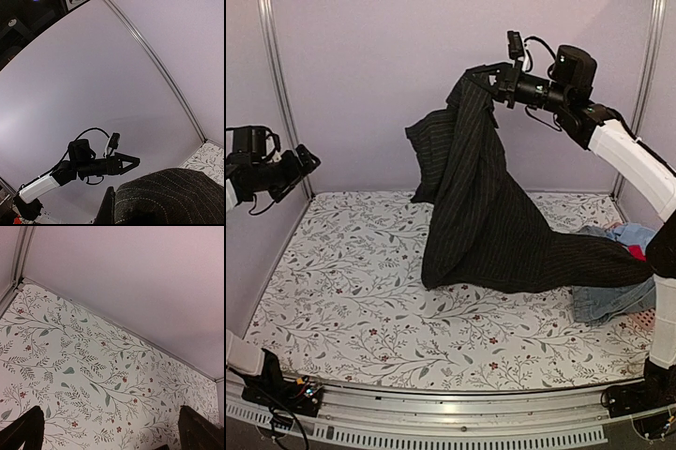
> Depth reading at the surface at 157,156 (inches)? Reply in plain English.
Depth: 30.4in.
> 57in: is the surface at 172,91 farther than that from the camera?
No
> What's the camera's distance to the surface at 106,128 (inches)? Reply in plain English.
It's about 28.3in away.
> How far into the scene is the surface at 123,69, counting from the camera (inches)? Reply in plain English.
Around 27.4in.
